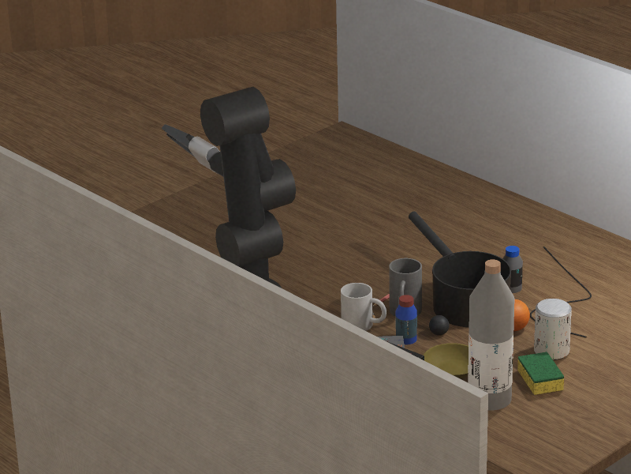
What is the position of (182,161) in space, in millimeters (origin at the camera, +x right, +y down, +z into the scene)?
(-440, -249, 6375)

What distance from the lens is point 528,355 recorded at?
3.953 m

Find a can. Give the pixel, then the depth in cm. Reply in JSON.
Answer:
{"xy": [553, 328], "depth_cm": 395.9}

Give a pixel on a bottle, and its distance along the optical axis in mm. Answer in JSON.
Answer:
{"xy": [515, 268], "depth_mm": 4218}

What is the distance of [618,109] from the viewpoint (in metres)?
4.335

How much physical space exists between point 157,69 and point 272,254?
3013mm

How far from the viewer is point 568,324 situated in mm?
3970

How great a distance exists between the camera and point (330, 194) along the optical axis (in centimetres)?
468.8

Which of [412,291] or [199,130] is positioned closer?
[412,291]

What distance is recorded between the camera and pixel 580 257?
4381 millimetres

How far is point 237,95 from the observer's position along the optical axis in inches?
158.44

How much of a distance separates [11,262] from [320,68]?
9.379 feet

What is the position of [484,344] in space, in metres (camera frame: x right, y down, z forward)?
(0.332, 0.211, 3.772)

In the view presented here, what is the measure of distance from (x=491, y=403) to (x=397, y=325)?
323mm

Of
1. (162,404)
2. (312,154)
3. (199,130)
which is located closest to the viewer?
(162,404)

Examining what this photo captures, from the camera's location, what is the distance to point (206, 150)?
422.1 cm

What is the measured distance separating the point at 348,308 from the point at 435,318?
0.614 feet

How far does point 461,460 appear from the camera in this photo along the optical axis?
340.4cm

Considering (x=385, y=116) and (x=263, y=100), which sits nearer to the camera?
(x=263, y=100)
